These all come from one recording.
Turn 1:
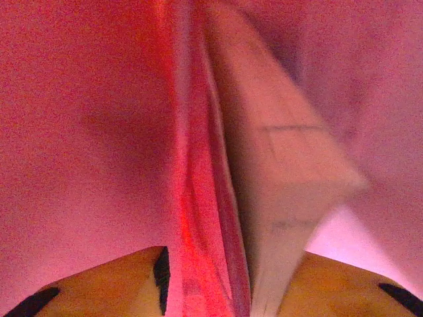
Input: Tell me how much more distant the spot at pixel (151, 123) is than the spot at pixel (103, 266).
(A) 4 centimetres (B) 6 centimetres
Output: A
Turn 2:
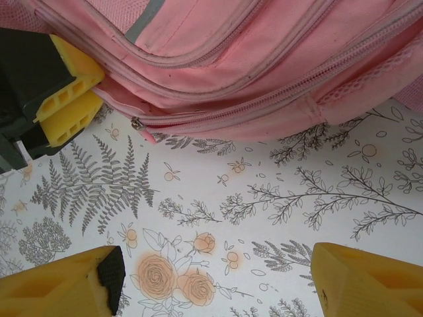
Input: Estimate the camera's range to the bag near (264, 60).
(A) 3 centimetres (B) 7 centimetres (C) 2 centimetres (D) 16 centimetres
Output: D
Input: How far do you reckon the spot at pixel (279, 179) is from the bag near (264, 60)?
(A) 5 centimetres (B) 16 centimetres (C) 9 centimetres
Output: C
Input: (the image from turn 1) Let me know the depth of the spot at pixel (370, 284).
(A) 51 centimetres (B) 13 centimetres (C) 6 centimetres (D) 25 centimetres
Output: C
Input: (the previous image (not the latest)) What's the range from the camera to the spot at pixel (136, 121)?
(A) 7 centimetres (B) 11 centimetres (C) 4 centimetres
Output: B
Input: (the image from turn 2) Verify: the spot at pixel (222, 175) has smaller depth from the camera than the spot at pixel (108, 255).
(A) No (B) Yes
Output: A
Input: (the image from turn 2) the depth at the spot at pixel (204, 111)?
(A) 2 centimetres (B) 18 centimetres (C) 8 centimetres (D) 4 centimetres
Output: B
